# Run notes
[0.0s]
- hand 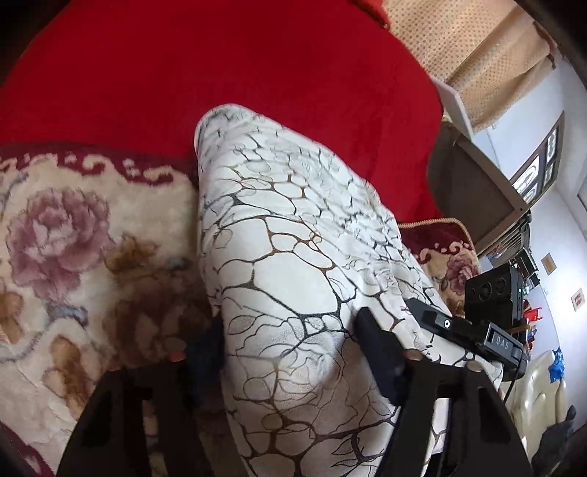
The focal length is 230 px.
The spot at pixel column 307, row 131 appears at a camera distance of 38.5 centimetres.
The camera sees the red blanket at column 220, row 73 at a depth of 28.8 centimetres.
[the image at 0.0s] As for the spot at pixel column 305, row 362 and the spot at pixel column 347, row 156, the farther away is the spot at pixel column 347, row 156.
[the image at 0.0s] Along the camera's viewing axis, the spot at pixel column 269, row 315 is 9.4 centimetres out.
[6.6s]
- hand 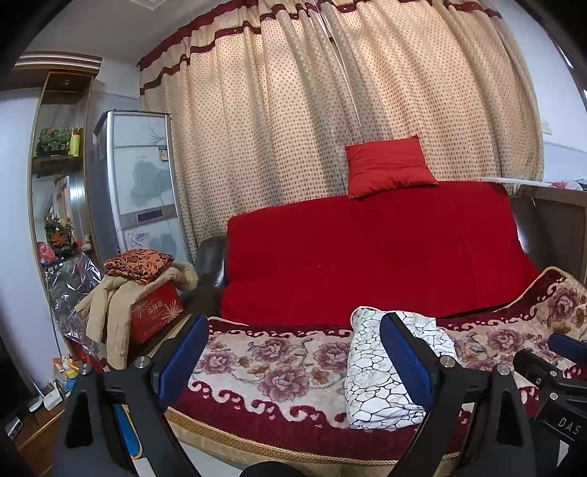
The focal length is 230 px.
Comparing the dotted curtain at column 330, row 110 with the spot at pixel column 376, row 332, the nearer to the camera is the spot at pixel column 376, row 332.
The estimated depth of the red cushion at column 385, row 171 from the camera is 92.1 centimetres.
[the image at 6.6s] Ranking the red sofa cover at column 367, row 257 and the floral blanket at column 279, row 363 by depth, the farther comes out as the red sofa cover.
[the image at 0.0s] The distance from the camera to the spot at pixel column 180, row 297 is 17.7 centimetres.
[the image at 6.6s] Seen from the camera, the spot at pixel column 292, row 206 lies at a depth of 108.3 centimetres.
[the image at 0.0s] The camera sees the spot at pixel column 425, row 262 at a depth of 54.5 centimetres.
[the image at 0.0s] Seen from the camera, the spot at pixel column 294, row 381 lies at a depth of 8.2 centimetres.
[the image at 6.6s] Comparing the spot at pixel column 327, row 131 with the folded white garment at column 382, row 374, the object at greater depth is the spot at pixel column 327, row 131.
